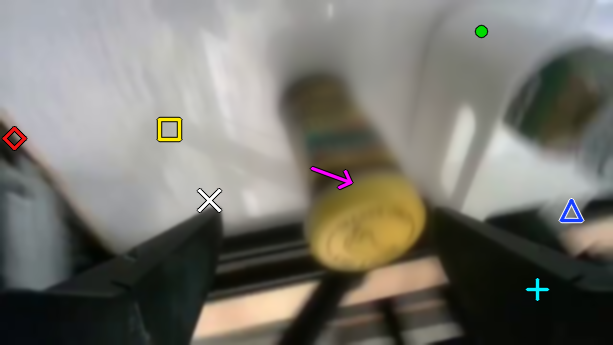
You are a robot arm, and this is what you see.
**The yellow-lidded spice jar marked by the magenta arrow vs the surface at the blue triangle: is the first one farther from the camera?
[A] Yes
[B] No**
B

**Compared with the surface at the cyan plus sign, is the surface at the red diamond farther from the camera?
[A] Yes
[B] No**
A

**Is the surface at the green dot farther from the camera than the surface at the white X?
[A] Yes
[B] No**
B

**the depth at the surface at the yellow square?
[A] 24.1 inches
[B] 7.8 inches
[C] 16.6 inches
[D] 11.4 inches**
B

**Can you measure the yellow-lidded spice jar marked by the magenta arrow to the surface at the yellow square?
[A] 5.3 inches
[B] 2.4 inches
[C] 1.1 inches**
A

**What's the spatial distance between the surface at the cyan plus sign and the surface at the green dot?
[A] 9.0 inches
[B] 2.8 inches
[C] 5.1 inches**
C

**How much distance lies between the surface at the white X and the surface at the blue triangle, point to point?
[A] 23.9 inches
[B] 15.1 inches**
B

